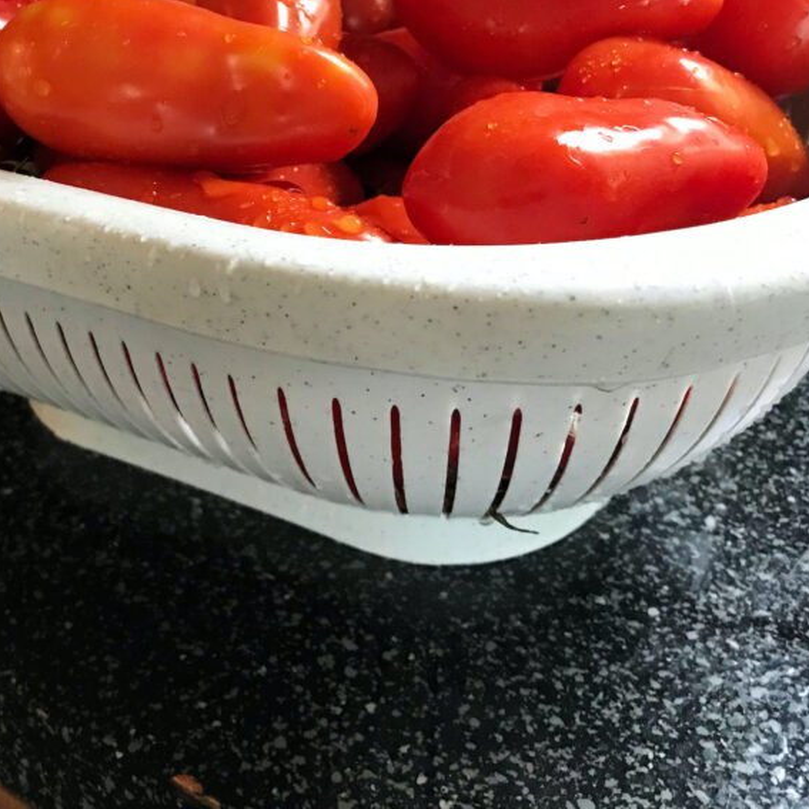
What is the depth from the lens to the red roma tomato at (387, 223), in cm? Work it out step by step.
Edges: (352, 207), (430, 241)
True size parallel to the image plane ≈ 2.8 cm
Size in pixels = sqrt((430 - 352)^2 + (241 - 207)^2) = 85 px
Focal length ≈ 1220 px
Depth = focal length * true size / size in pixels = 1220 * 2.8 / 85 = 40.2 cm
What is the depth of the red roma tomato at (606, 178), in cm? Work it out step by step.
Edges: (408, 167), (767, 167)
True size parallel to the image plane ≈ 10.1 cm
Size in pixels = 767 - 408 = 359 px
Depth = focal length * true size / size in pixels = 1220 * 10.1 / 359 = 34.3 cm
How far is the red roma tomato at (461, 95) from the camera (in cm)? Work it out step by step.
Edges: (392, 148), (512, 81)
True size parallel to the image plane ≈ 5.5 cm
Size in pixels = sqrt((512 - 392)^2 + (148 - 81)^2) = 137 px
Depth = focal length * true size / size in pixels = 1220 * 5.5 / 137 = 49.0 cm
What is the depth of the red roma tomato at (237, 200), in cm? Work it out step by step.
Edges: (45, 172), (391, 241)
True size parallel to the image plane ≈ 10.9 cm
Size in pixels = sqrt((391 - 45)^2 + (241 - 172)^2) = 353 px
Depth = focal length * true size / size in pixels = 1220 * 10.9 / 353 = 37.7 cm
